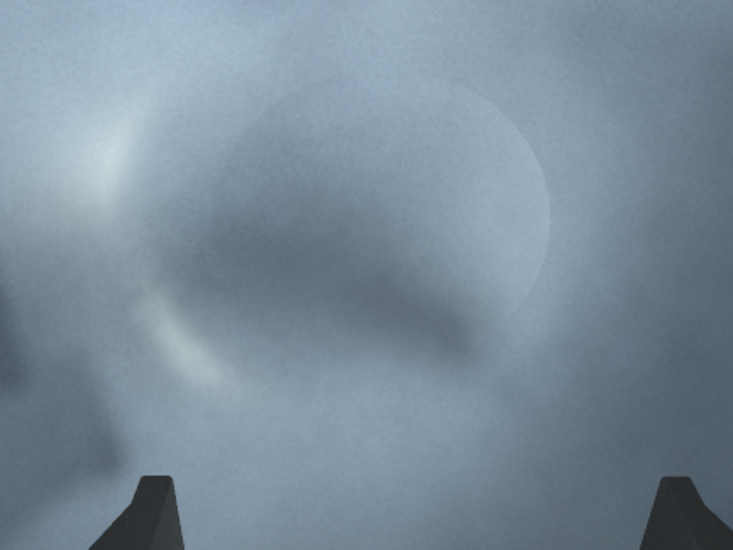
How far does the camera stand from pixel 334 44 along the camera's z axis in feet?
0.398

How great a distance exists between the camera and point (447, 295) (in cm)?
14.8

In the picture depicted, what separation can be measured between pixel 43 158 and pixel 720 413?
13.0 cm

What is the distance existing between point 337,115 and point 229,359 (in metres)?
0.059

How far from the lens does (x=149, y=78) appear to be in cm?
11.8

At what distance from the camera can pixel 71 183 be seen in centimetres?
12.3

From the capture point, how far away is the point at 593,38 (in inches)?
4.47

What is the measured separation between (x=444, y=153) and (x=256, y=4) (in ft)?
0.140

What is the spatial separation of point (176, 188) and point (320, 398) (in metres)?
0.058

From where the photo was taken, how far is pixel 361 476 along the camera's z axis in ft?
0.526

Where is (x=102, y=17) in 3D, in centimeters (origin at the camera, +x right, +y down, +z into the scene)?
(-3.8, -3.8, 10.4)

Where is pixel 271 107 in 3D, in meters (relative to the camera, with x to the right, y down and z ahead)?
(-0.017, -0.030, 0.128)

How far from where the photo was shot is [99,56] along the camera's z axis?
0.359 feet

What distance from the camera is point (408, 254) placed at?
14.3 centimetres
